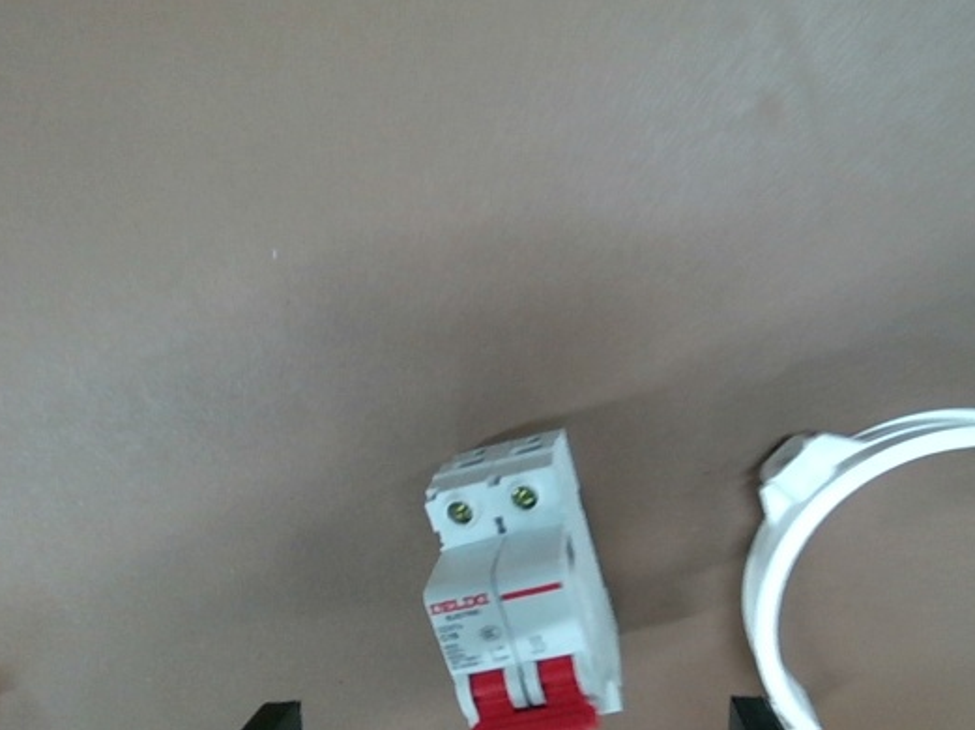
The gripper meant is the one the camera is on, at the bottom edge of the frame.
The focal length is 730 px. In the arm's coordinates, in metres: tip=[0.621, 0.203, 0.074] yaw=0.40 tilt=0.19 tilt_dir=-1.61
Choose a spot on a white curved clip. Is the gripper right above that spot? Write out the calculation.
White curved clip: pixel (814, 468)
Spot straight below the gripper: (525, 669)
Error right in the picture ~ 0.080 m
Error up in the picture ~ 0.038 m
Picture right, in the arm's axes = (cos(yaw), sin(yaw)) = (cos(0.40), sin(0.40)) = (0.921, 0.389)
Picture up, in the arm's axes = (-sin(yaw), cos(yaw)) = (-0.389, 0.921)
Move = error right * picture right + error up * picture up = 0.080 * (0.921, 0.389) + 0.038 * (-0.389, 0.921) = (0.059, 0.066) m
New position = tip + move = (0.621, 0.203) + (0.059, 0.066) = (0.680, 0.269) m
Distance to move = sqrt(0.059**2 + 0.066**2) = 0.089 m
Lined up (within 0.02 m)? 0.089 >= 0.02, so no
